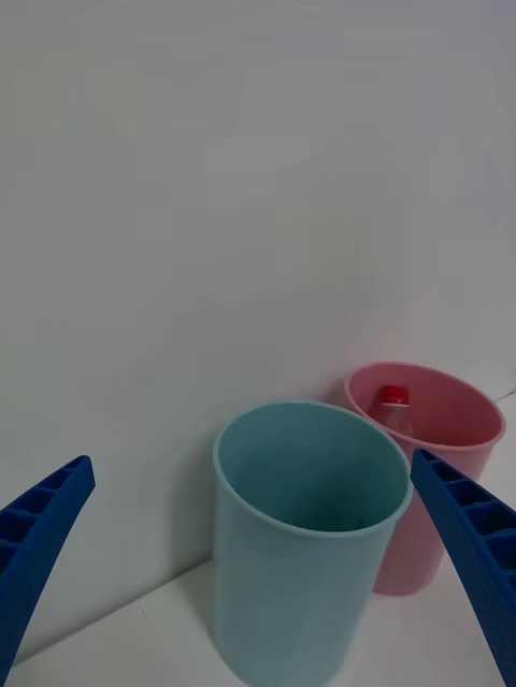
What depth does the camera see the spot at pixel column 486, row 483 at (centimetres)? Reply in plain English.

About 64.9 cm.

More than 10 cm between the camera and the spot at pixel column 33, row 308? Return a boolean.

true

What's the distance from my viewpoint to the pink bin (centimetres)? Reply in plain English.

The depth is 37.5 cm.

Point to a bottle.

column 392, row 410

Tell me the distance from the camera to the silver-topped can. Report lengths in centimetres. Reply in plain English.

I don't see the silver-topped can anywhere in the frame.

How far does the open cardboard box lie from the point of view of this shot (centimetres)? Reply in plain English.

I don't see an open cardboard box.

